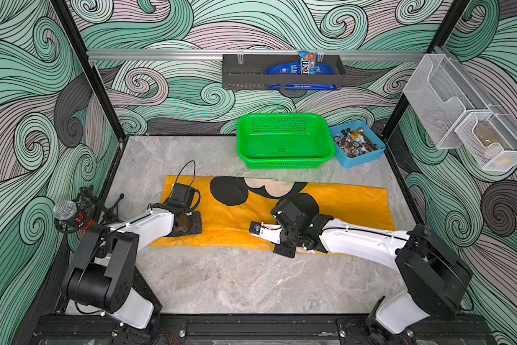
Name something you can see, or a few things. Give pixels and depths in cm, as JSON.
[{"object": "blue bin of small parts", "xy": [355, 143], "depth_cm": 119.9}, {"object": "blue snack packet", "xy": [308, 63], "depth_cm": 91.5}]
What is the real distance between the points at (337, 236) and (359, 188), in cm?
53.6
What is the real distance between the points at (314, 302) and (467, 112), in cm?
65.6
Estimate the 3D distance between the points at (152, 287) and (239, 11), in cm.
89.2
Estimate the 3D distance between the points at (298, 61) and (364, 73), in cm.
29.8
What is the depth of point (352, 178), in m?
1.095
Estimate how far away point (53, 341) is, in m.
0.739
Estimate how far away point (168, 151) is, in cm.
118.5
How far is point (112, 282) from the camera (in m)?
0.449
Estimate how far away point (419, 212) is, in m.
1.045
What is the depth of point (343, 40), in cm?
95.5
